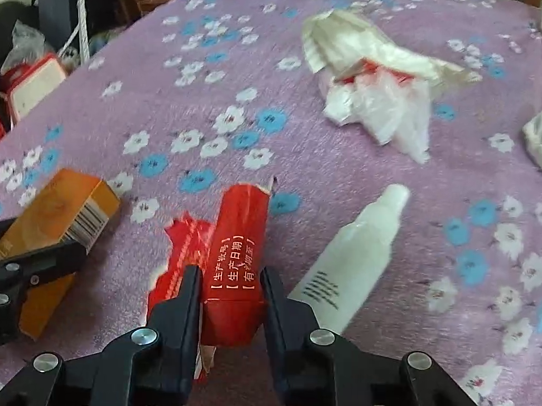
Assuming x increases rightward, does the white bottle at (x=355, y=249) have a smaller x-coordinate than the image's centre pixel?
no

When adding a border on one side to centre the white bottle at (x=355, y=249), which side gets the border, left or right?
right

